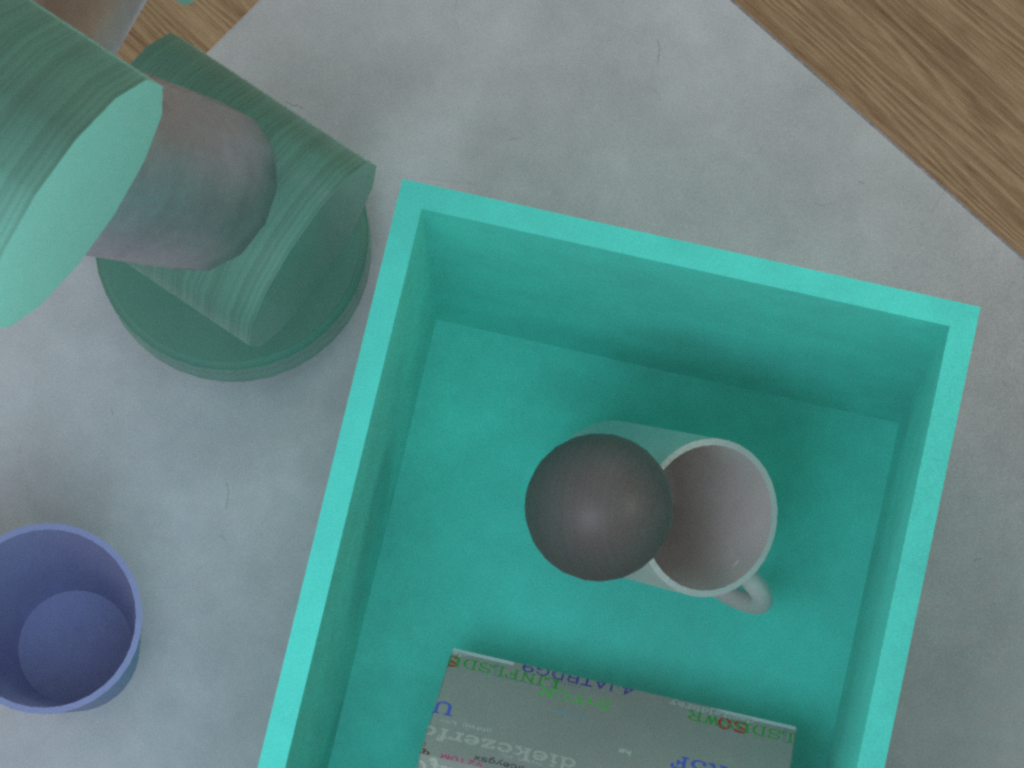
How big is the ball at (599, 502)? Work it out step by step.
True size: about 6.6 cm
Endpoints: (599, 433), (599, 581)
Size in pixels = 581 - 433 = 148 px
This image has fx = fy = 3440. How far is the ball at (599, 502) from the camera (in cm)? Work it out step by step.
Distance = focal length * true size / size in pixels = 3440 * 6.6 / 148 = 153.4 cm
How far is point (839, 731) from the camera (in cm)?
163.7
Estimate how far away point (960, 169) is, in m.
2.453
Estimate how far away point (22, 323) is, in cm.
173.2
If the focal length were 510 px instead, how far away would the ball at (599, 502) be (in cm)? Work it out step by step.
Distance = focal length * true size / size in pixels = 510 * 6.6 / 148 = 22.7 cm
